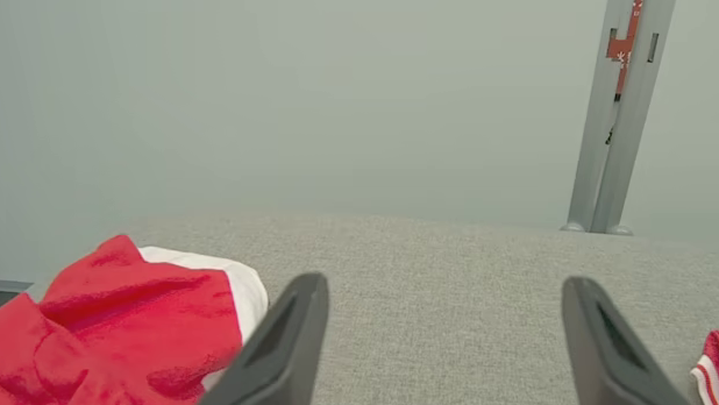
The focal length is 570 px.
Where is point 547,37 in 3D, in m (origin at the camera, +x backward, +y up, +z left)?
(-0.699, 0.203, -0.232)

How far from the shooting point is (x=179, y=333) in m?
0.28

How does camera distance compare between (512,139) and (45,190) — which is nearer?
(512,139)

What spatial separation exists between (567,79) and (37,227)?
0.80 m

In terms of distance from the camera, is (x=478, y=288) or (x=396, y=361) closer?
(x=396, y=361)

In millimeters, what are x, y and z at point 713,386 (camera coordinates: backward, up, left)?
(-257, -92, -177)

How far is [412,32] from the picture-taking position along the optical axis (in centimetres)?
72.3

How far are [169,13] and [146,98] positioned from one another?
118mm

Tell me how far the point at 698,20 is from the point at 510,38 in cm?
22.7

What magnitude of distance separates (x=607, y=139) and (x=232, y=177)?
0.52 metres

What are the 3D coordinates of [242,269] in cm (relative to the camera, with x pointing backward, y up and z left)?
(-33.5, -3.9, 6.7)

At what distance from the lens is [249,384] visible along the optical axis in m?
0.08

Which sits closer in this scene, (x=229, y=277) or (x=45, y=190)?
(x=229, y=277)

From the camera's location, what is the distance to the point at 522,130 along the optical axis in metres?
0.75

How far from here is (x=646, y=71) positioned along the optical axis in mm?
696

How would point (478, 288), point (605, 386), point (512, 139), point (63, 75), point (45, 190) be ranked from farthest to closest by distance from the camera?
point (45, 190)
point (63, 75)
point (512, 139)
point (478, 288)
point (605, 386)

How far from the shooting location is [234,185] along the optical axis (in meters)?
0.84

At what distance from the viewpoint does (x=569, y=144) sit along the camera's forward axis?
74.3 centimetres

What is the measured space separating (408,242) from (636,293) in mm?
171

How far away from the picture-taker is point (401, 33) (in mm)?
725

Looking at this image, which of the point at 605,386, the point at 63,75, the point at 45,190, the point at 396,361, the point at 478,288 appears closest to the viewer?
the point at 605,386

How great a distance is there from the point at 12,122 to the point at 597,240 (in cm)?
80.0

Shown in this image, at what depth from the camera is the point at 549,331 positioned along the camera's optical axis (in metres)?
0.32
